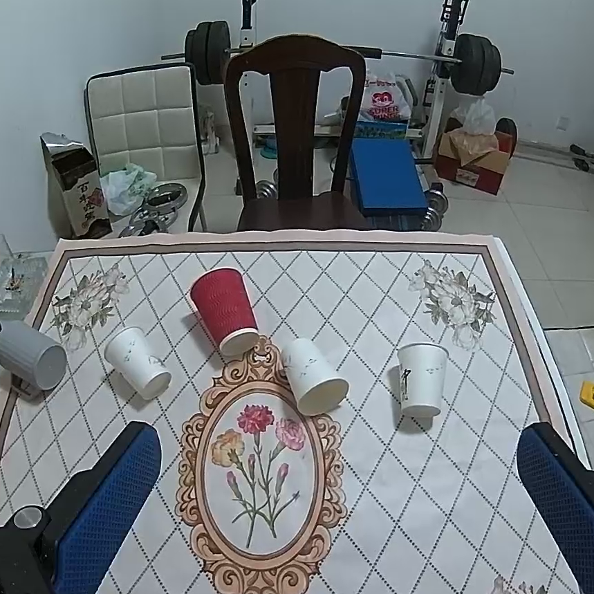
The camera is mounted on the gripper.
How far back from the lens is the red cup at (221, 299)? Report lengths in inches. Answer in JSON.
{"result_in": 23.4}
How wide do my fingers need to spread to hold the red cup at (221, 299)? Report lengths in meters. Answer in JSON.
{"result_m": 0.075}
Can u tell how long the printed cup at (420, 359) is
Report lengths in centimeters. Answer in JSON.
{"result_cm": 10.2}
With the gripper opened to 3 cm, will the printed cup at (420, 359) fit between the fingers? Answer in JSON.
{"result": false}
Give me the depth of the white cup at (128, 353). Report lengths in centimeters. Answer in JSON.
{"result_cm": 53.4}
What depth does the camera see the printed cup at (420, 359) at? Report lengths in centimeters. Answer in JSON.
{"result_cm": 56.4}
